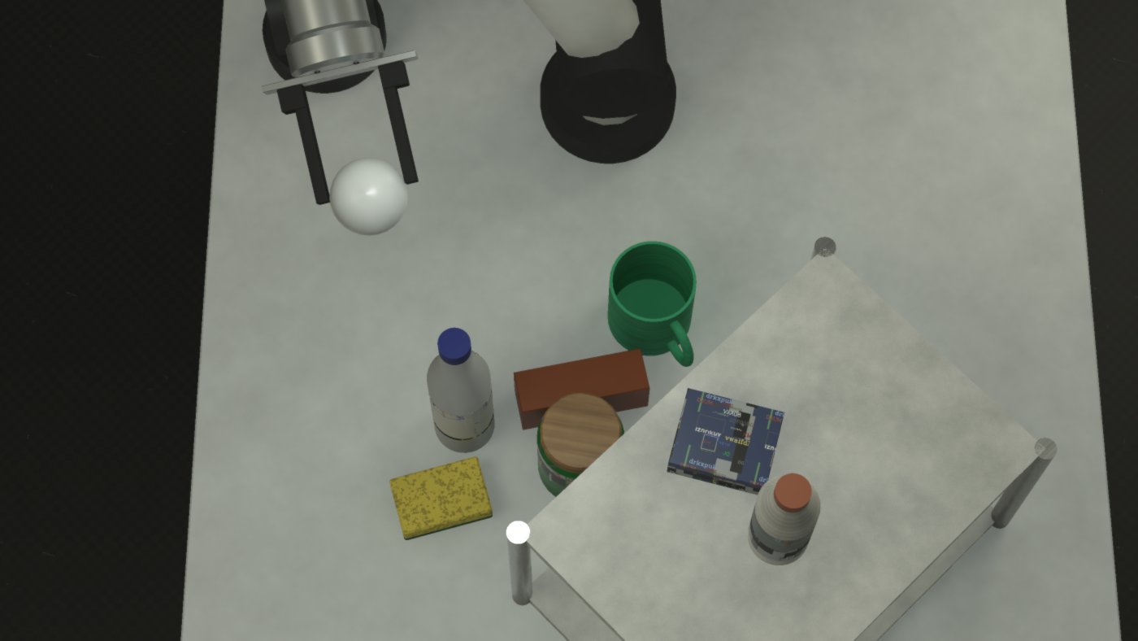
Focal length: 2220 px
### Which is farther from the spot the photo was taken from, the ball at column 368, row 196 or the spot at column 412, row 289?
The spot at column 412, row 289.

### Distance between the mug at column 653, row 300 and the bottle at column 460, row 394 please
Roughly 0.29 meters.

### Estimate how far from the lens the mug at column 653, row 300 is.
Roughly 2.26 meters.

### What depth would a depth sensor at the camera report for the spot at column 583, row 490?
Roughly 1.96 meters.

